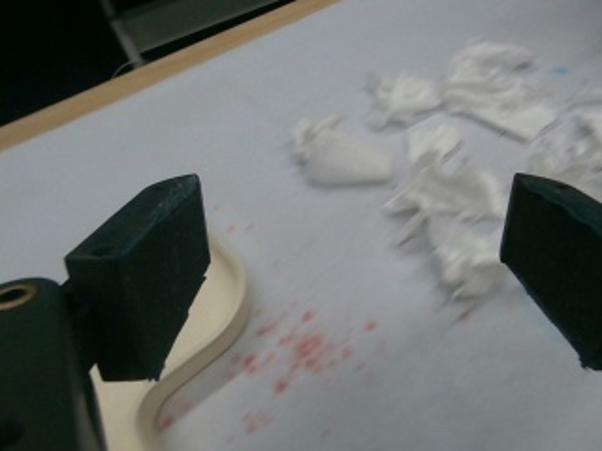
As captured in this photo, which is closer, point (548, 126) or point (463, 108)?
point (548, 126)

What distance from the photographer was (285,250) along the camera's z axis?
24.1cm

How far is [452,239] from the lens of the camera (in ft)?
0.73

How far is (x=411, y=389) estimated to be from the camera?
0.574ft

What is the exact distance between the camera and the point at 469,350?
180mm

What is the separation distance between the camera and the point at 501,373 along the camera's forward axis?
171mm

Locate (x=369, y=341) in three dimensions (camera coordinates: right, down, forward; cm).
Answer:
(3.3, 5.5, 19.4)

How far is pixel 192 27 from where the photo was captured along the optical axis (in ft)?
5.32

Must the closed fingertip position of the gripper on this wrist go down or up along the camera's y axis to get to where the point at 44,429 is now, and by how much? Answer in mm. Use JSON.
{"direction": "down", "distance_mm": 28}

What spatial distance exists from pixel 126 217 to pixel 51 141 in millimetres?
348

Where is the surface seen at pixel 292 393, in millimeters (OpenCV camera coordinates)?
(-3, 76, 185)

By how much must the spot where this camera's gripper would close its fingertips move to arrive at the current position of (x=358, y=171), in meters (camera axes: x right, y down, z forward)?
(0.023, -0.030, 0.152)

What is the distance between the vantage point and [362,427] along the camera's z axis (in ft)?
0.56

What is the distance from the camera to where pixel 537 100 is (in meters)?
0.29

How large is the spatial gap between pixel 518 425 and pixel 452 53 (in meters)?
0.31

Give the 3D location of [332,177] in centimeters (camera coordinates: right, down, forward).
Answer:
(2.1, -3.1, 26.5)

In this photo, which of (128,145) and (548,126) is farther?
(128,145)

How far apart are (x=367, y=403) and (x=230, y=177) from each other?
18.1 centimetres

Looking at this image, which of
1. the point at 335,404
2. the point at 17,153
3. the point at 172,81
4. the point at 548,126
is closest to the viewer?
the point at 335,404

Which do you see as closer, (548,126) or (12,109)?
(548,126)

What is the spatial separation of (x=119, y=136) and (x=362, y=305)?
0.27 metres

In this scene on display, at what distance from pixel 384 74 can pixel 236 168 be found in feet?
0.52

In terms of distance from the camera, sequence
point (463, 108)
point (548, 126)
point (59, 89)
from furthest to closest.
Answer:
point (59, 89)
point (463, 108)
point (548, 126)

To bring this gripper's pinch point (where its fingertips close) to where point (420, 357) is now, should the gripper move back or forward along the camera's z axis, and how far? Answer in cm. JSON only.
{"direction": "forward", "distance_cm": 7.6}

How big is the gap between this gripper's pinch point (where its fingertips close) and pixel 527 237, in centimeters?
4.3

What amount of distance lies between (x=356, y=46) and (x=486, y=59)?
12.4cm

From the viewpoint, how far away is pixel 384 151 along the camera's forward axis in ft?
0.93
